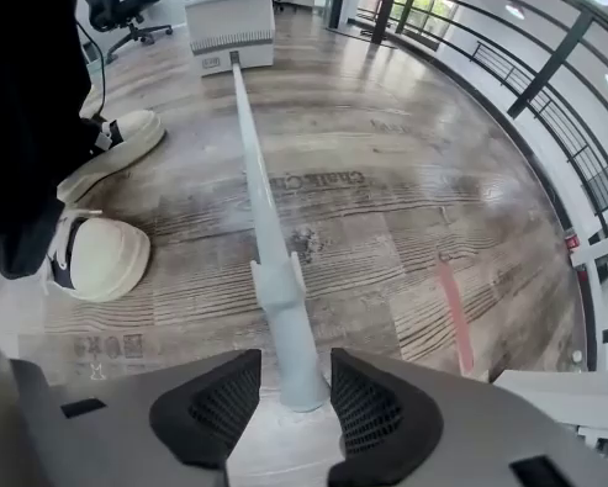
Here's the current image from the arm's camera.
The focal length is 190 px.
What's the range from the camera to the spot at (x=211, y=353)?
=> ~17 cm
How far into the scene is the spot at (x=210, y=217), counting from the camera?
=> ~23 cm
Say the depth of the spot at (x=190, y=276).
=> ~20 cm
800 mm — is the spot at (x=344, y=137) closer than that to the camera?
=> Yes
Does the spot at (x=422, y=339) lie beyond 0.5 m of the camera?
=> No
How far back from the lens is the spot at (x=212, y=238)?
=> ~22 cm
